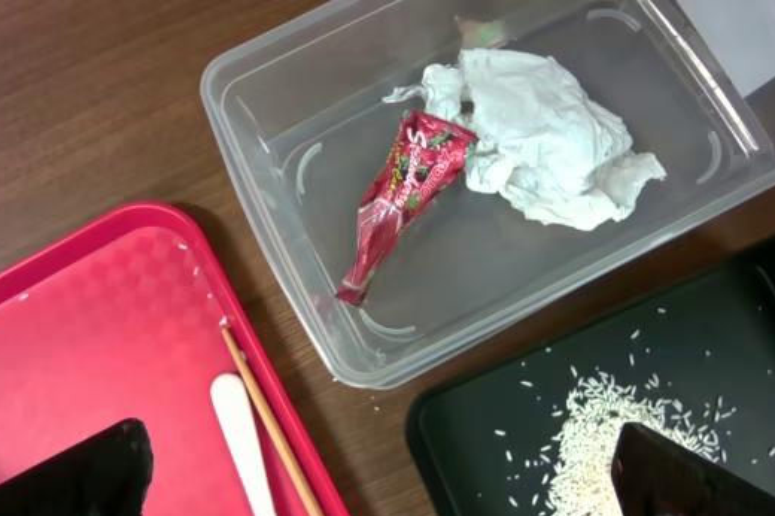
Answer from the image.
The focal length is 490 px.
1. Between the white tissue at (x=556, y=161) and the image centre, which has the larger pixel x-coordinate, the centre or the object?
the object
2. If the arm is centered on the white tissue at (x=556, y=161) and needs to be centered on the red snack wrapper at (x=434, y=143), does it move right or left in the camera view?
left
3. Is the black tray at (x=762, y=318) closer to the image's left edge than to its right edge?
no
